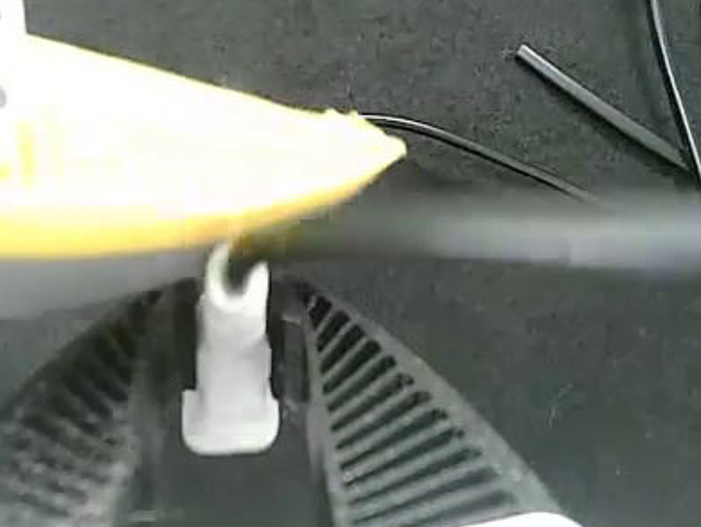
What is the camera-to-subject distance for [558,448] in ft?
0.712

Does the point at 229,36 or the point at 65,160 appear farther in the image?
the point at 229,36

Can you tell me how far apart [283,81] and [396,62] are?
35 millimetres

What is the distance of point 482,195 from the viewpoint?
233 mm

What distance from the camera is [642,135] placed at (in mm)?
239

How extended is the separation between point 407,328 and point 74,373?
126 millimetres

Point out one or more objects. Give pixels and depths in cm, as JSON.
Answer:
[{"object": "corded socket", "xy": [230, 376], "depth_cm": 12.4}]

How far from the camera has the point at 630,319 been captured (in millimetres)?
228

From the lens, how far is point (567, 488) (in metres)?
0.215

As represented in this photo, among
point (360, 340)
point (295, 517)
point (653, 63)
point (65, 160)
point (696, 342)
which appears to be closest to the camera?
point (65, 160)

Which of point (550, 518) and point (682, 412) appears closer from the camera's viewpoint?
point (550, 518)

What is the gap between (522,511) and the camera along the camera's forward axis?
90mm

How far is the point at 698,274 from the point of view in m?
0.233

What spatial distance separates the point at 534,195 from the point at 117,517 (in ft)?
0.566

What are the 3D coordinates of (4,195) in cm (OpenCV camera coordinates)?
(-3.2, -0.6, 7.3)

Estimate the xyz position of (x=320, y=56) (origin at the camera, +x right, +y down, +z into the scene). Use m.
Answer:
(-0.009, -0.062, 0.240)

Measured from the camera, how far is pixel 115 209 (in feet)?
0.263

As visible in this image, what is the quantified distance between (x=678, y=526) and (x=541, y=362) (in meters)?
0.050
